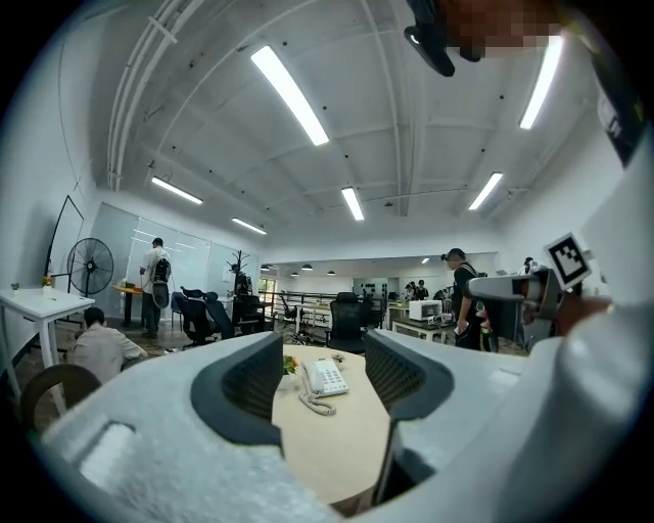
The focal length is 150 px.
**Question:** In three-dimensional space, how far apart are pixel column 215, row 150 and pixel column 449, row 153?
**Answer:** about 464cm

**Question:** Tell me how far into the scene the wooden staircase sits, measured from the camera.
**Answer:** I can't answer that: there isn't a wooden staircase in the photo.

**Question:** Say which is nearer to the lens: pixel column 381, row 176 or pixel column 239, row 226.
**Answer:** pixel column 381, row 176

